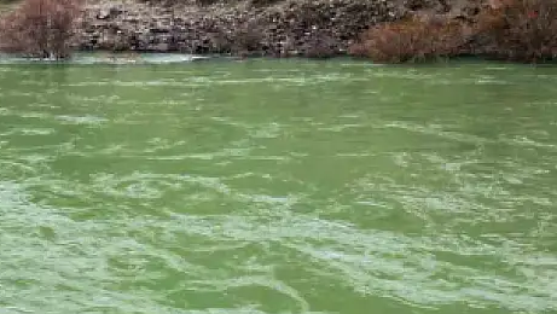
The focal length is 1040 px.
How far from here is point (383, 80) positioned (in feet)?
115

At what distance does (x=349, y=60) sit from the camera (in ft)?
128

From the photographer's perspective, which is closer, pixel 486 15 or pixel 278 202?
pixel 278 202

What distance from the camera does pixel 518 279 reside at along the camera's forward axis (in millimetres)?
17234

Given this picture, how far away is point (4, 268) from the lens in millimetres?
16911

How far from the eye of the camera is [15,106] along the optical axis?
98.3 feet

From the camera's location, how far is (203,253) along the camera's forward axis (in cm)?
1810

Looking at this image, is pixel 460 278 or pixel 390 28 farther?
pixel 390 28

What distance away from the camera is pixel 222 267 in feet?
57.2

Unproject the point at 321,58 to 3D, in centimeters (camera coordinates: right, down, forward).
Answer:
(159, -370, 3977)

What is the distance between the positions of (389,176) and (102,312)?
9751 millimetres

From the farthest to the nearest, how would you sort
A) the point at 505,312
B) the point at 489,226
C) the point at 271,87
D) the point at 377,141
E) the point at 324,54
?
the point at 324,54
the point at 271,87
the point at 377,141
the point at 489,226
the point at 505,312

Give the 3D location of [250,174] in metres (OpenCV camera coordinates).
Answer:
(-0.63, 0.40, 23.48)

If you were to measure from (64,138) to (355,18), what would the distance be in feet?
57.8

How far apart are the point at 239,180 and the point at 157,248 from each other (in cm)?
501

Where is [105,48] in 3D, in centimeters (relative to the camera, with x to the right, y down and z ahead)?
(-692, -435, 4126)

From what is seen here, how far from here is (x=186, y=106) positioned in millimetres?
30514

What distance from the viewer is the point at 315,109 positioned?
30305 millimetres

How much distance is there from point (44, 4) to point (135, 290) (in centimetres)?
2536

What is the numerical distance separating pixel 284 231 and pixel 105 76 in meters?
17.7

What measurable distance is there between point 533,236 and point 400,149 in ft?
22.5

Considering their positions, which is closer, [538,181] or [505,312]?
[505,312]

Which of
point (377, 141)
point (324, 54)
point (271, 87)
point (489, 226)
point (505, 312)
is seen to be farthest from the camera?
point (324, 54)
